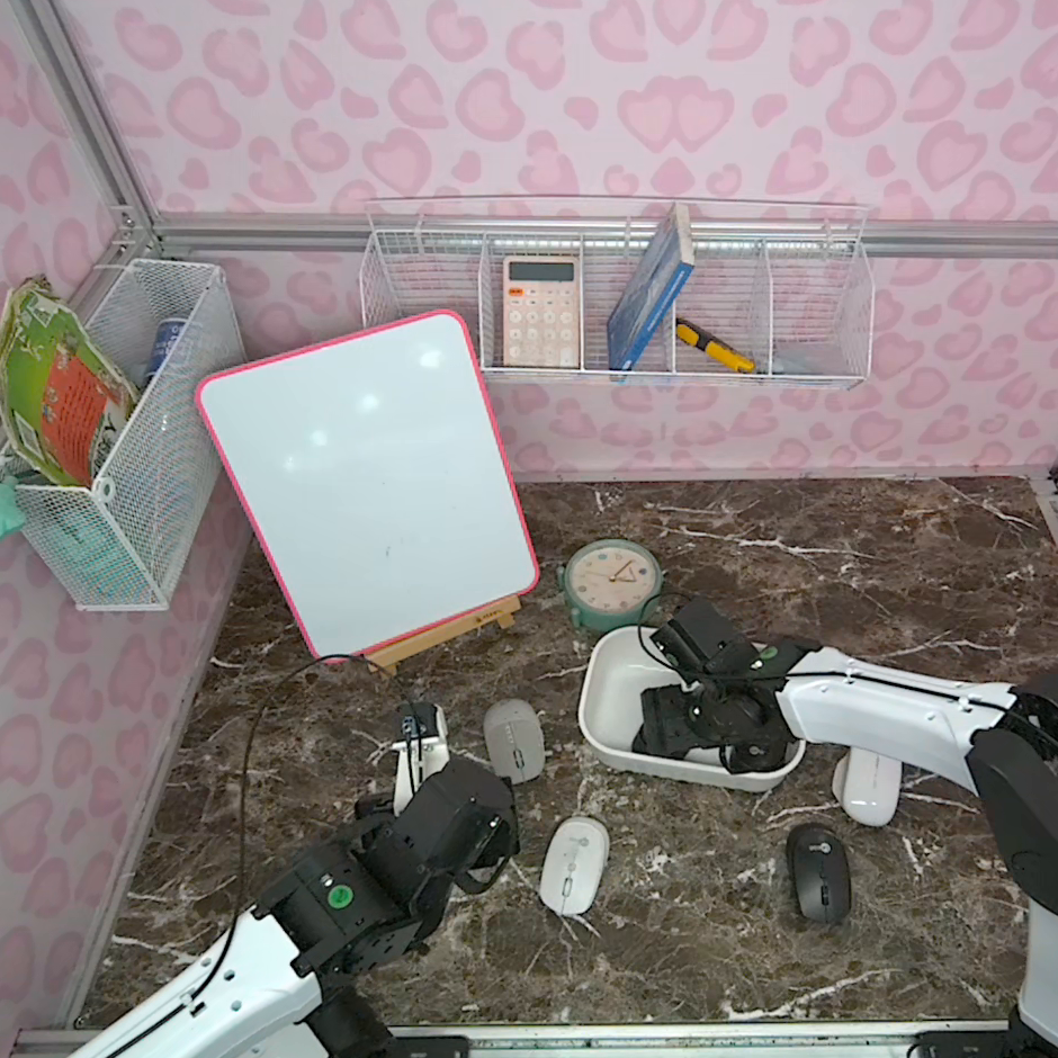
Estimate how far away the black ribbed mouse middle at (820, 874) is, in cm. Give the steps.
Edges: (820, 824), (820, 924)
Physical size ~ 9.8 cm
Size in pixels = 924 - 824 = 100 px
Focal length ~ 840 px
Depth = focal length * physical size / size in pixels = 840 * 9.8 / 100 = 82.3 cm
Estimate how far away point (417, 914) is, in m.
0.574
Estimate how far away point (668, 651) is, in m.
0.766
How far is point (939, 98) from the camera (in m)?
0.883
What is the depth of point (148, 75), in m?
0.849
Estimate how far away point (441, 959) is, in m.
0.822
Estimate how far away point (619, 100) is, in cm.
88.5
